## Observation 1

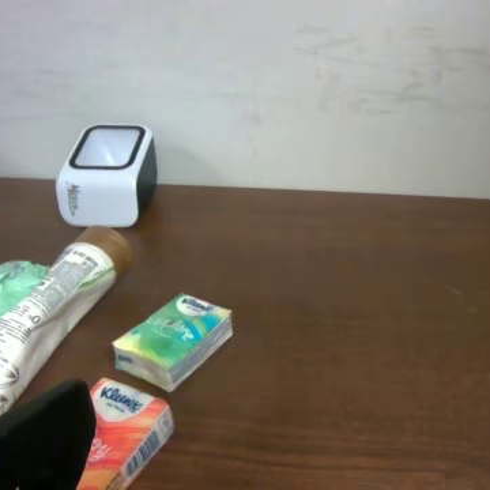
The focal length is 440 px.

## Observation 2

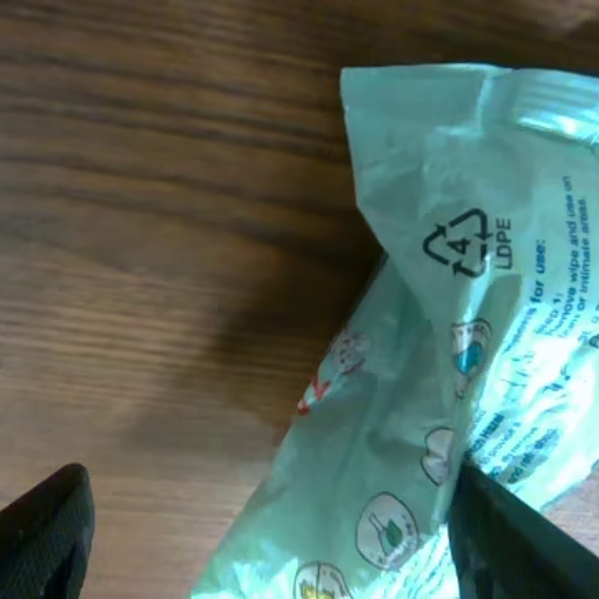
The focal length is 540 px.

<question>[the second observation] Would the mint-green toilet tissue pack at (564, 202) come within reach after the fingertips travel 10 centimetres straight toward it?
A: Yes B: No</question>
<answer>A</answer>
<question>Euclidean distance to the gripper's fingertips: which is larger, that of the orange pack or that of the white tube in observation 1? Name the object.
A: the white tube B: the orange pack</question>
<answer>A</answer>
